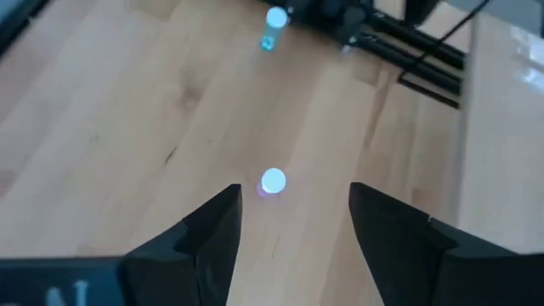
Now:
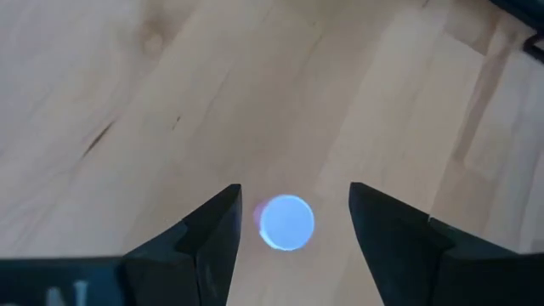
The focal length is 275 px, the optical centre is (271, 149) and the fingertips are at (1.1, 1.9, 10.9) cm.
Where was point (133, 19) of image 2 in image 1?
[178, 90]
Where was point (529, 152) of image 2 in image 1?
[407, 138]
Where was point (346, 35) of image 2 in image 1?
[296, 84]
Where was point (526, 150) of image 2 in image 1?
[405, 138]
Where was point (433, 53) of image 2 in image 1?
[347, 90]
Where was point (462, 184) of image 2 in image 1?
[370, 159]
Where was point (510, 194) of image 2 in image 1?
[398, 162]
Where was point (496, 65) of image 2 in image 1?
[384, 92]
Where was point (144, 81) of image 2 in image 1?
[188, 123]
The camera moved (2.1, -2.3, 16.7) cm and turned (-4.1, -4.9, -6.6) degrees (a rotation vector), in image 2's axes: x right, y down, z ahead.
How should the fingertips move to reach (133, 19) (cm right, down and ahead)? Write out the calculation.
Match in image 1: (178, 90)
Lens distortion: small
Without the rotation = (178, 90) rotated by (4.1, 4.9, 6.6) degrees = (210, 62)
Parallax in x = 210 - 133 = 77 px
Pixels from centre = 210 - 271 = -61 px
Depth = (focal length * move right - pixels from centre * move ahead) / parallax = (275 * 2.1 - (-61) * 16.7) / 77 = (577.5 - (-1018.7)) / 77 = 1596.2 / 77 = 20.7 cm
Right of the camera ~ -10.5 cm
Down from the camera ~ -10.0 cm
From the fingertips = (right, down, depth) - fingertips = (-10.5, -10.0, 20.7) - (1.1, 1.9, 10.9) = (-11.6, -11.9, 9.8) cm
Between the fingers? no
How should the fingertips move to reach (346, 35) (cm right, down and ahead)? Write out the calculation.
Match in image 1: (296, 84)
Lens distortion: small
Without the rotation = (296, 84) rotated by (4.1, 4.9, 6.6) degrees = (329, 67)
Parallax in y = 67 - 35 = 32 px
Pixels from centre = 67 - 149 = -82 px
Depth = (focal length * move down - pixels from centre * move ahead) / parallax = (275 * (-2.3) - (-82) * 16.7) / 32 = (-632.5 - (-1369.4)) / 32 = 736.9 / 32 = 23.0 cm
Right of the camera = (x - centre x) * depth / focal length = (346 - 271) * 23.0 / 275 = 6.3 cm
Down from the camera = (y - centre y) * depth / focal length = (35 - 149) * 23.0 / 275 = -9.5 cm
From the fingertips = (right, down, depth) - fingertips = (6.3, -9.5, 23.0) - (1.1, 1.9, 10.9) = (5.2, -11.4, 12.1) cm
Between the fingers? no
